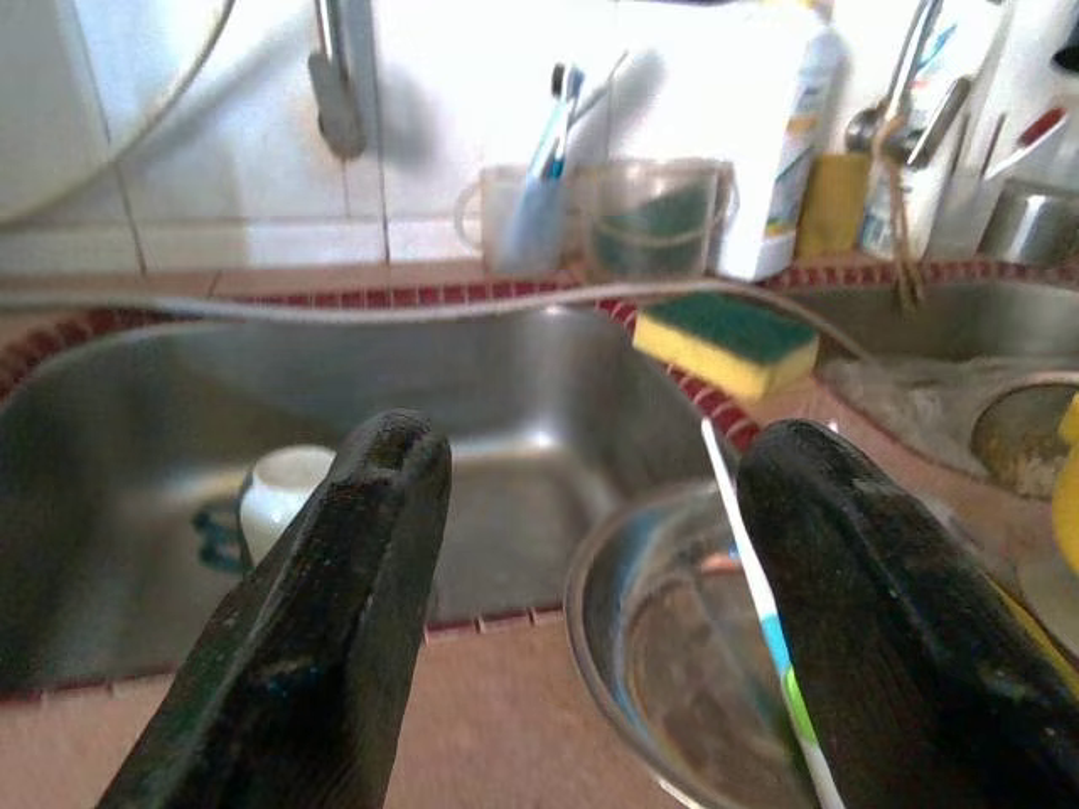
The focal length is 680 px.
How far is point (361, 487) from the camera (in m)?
0.076
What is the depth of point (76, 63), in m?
0.457
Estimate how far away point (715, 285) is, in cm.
53.9
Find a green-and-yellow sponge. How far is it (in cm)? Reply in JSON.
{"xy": [747, 349], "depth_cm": 39.8}
